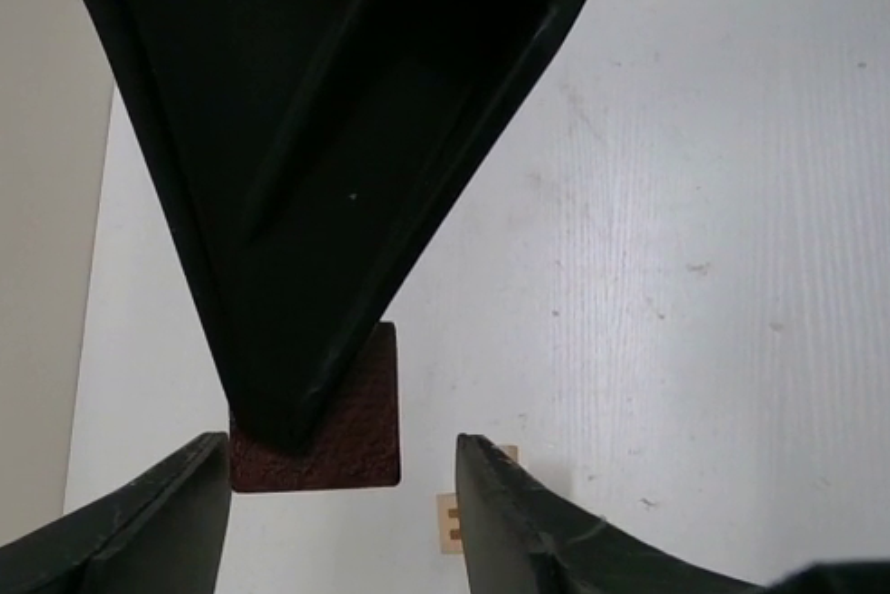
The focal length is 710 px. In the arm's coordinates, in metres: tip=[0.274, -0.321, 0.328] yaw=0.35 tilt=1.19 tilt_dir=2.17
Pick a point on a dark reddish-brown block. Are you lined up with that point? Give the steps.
Dark reddish-brown block: at (353, 451)
Going straight down, the gripper lands at: (635, 501)
Offset right in the picture ~ 0.018 m, after correcting for the viewing angle (in raw pixels, the point is left of the landing spot)
Offset up in the picture ~ -0.003 m
Picture right, in the arm's axes = (cos(yaw), sin(yaw)) = (cos(0.35), sin(0.35)) = (0.939, 0.343)
Picture up, in the arm's axes = (-sin(yaw), cos(yaw)) = (-0.343, 0.939)
Move = offset right * picture right + offset up * picture up = 0.018 * (0.939, 0.343) + (-0.003) * (-0.343, 0.939) = (0.018, 0.003) m
Goal = tip + move = (0.274, -0.321) + (0.018, 0.003) = (0.292, -0.318) m
Distance to move = sqrt(0.018**2 + 0.003**2) = 0.018 m
Lined up (within 0.02 m)? 0.018 < 0.02, so yes
